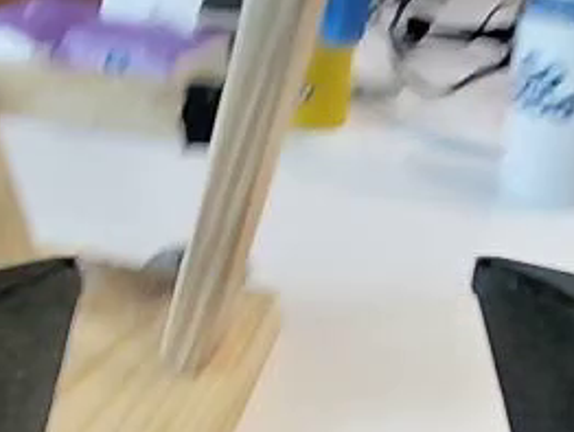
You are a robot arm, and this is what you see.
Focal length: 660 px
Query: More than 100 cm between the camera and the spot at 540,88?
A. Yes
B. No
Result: B
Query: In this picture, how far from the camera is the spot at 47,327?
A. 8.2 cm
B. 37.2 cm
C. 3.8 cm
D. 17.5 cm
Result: A
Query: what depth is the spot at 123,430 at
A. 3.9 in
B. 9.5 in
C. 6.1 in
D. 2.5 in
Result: B
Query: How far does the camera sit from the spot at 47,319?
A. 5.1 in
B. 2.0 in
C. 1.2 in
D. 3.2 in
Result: D
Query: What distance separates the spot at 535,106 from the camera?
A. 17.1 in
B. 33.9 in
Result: A
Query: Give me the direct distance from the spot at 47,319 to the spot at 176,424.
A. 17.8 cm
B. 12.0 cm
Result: A
